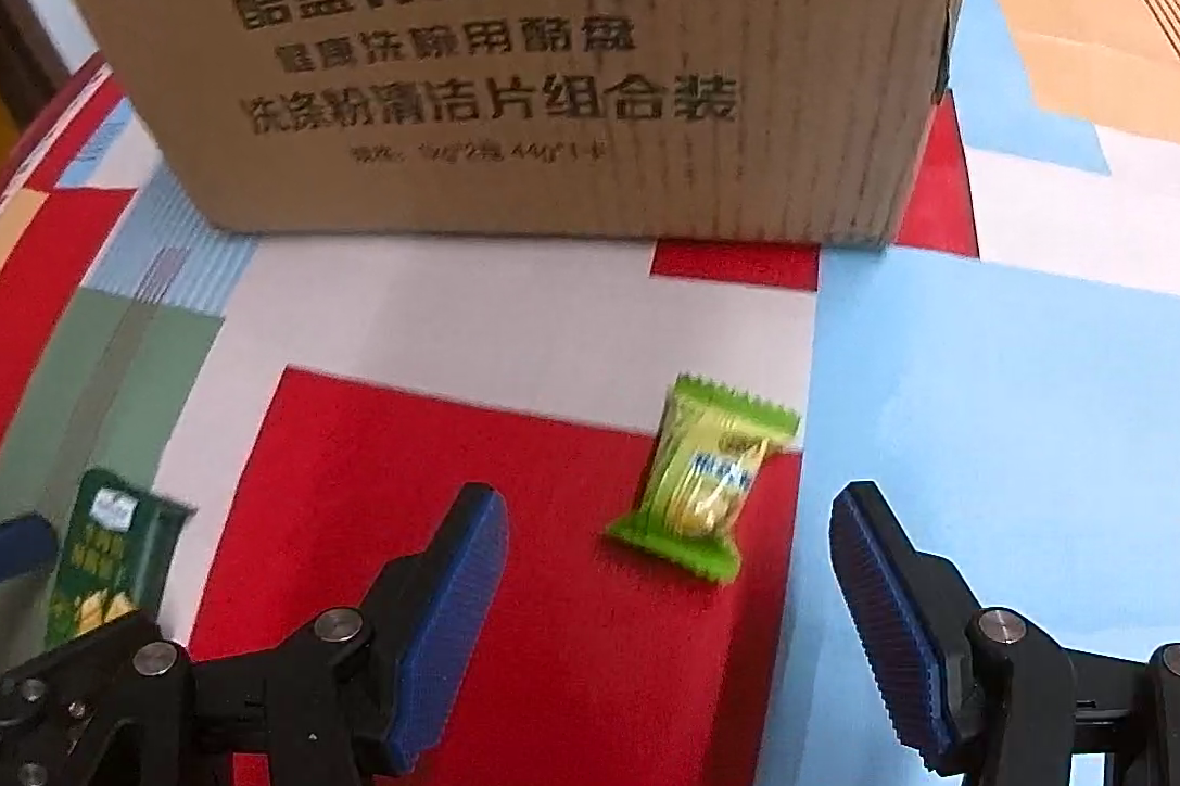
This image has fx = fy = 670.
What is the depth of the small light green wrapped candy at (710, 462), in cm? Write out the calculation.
Real size: about 4.3 cm
Edges: (668, 562), (742, 391)
Size in the image = sqrt((742 - 668)^2 + (562 - 391)^2) = 186 px
Depth = focal length * real size / size in the image = 670 * 4.3 / 186 = 15.5 cm
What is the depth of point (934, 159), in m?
0.208
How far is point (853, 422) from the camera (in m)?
0.160
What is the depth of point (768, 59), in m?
0.132
